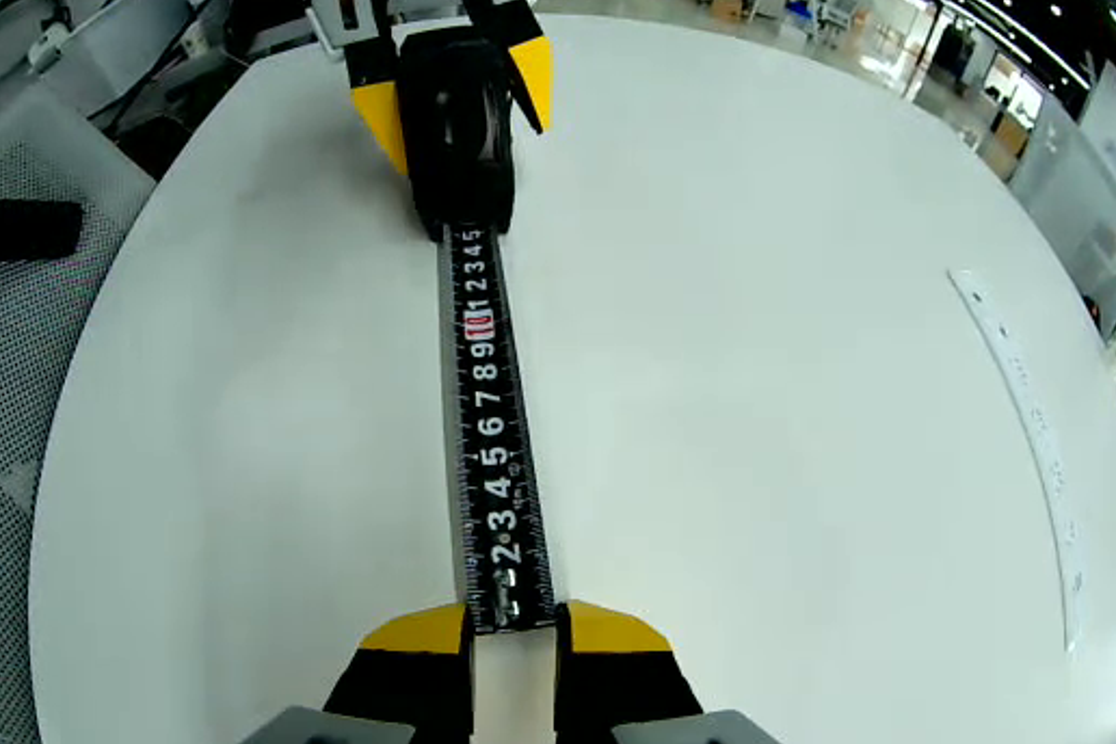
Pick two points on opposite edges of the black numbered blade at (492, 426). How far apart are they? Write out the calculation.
Actual size ≈ 2.2 cm
Edge pixels: (457, 432), (525, 422)
Apparent size = √((525 − 457)² + (432 − 422)²) = 69 px
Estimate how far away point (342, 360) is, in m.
0.17
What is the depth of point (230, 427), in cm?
15.4
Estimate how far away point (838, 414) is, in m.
0.16
